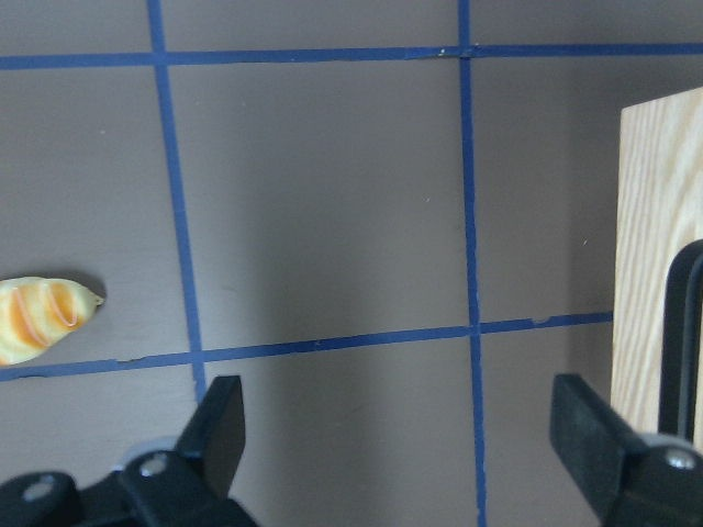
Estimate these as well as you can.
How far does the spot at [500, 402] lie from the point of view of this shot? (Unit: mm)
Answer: It's roughly 468 millimeters from the lens.
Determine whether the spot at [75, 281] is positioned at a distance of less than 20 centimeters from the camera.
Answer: No.
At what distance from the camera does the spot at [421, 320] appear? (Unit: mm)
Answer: Its depth is about 448 millimeters.
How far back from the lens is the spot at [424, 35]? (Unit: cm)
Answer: 41.8 centimeters from the camera.
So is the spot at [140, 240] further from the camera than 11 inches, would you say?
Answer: Yes.
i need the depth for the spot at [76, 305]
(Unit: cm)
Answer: Close to 38.3 centimeters.
